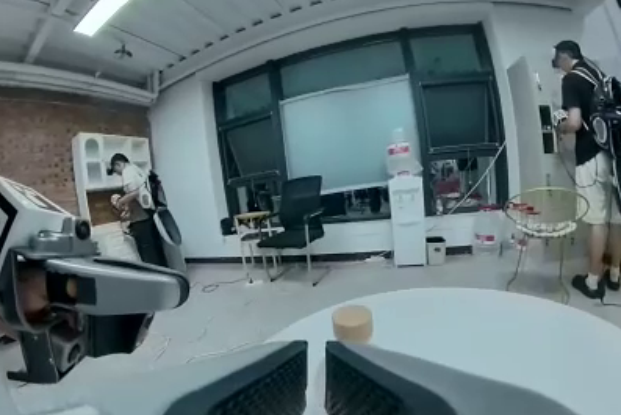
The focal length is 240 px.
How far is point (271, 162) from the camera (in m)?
3.007
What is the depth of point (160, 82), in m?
2.786
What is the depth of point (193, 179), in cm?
302.9
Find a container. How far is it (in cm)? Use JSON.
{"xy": [352, 323], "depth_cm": 15.8}
